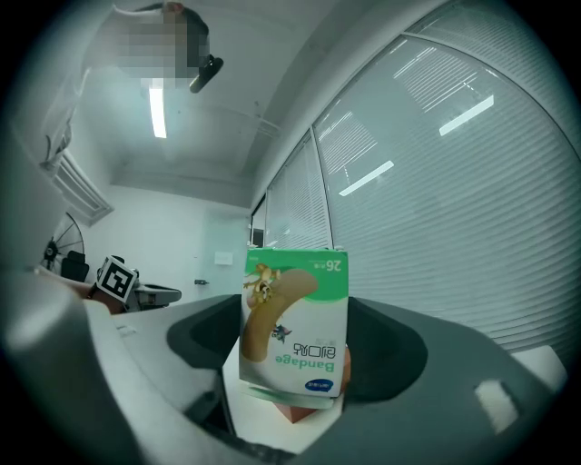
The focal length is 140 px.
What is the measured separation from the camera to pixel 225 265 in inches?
79.08

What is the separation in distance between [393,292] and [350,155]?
0.636m

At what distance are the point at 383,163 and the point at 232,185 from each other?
8.331 ft

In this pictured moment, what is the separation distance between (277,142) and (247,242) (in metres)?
1.627

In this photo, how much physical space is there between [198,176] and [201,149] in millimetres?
503

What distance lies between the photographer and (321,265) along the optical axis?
81mm

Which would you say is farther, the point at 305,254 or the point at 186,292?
the point at 186,292

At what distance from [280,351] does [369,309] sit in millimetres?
56

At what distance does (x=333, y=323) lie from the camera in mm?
69

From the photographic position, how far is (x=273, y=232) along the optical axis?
55.34 inches

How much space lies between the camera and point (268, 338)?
0.225ft

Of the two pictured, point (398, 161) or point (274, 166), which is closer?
point (398, 161)

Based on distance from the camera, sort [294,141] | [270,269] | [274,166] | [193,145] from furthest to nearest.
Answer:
[193,145], [274,166], [294,141], [270,269]

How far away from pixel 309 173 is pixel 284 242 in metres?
0.593

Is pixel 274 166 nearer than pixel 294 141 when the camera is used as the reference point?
No

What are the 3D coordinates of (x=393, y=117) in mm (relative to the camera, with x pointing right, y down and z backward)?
(432, -474, -398)

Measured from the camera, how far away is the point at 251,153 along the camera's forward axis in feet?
7.014

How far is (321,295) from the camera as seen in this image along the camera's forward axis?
0.245 feet

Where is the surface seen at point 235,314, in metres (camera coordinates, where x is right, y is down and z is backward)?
(-0.034, 0.052, -0.073)

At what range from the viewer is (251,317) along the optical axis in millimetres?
74

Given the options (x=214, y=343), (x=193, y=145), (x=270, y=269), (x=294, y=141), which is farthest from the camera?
(x=193, y=145)

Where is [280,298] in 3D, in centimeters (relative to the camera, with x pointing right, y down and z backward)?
(-0.6, 4.1, -7.6)

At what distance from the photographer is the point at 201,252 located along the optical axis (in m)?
1.906
